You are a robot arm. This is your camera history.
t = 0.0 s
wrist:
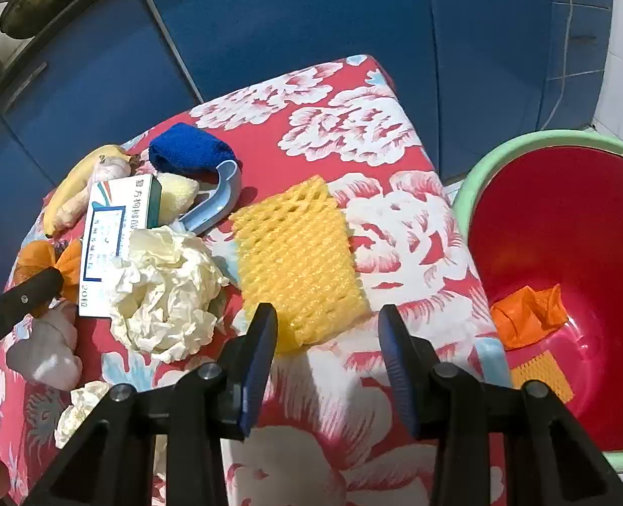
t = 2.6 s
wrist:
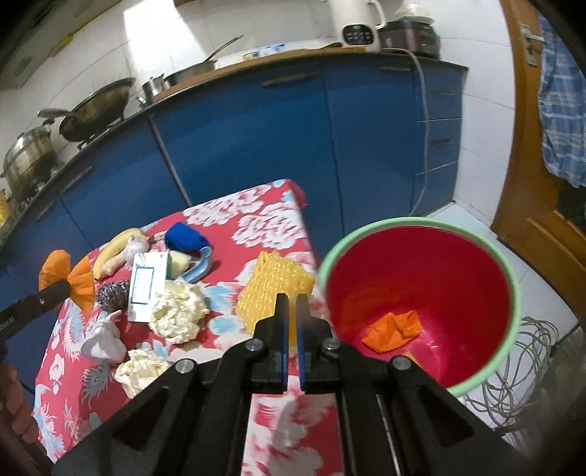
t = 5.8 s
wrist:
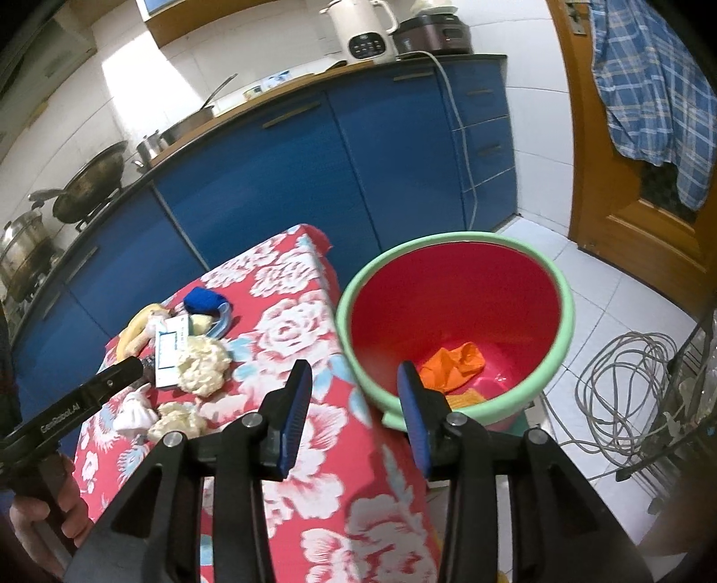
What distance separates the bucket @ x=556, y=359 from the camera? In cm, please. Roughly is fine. 17 centimeters
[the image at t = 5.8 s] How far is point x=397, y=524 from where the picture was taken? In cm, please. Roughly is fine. 13 centimeters
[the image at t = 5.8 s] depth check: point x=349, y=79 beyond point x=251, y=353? Yes
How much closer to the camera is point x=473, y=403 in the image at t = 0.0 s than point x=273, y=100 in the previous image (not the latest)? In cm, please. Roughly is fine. 44 centimeters
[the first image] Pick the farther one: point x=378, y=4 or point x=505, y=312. Point x=378, y=4
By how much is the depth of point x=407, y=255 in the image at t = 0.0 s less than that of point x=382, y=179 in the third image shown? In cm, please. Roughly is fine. 60 centimeters
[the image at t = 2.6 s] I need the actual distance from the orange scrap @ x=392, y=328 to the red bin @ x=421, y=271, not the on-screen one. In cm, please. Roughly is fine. 14 centimeters
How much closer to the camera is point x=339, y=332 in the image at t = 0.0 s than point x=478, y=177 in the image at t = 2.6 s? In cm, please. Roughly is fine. 68 centimeters
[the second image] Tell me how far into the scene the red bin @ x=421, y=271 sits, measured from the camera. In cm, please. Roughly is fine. 32 centimeters
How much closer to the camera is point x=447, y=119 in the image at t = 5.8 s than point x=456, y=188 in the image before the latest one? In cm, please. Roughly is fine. 27 centimeters
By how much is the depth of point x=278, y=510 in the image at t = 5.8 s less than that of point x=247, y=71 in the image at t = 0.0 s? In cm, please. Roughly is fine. 31 centimeters
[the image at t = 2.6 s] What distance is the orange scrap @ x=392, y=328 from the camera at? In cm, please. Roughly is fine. 39 centimeters
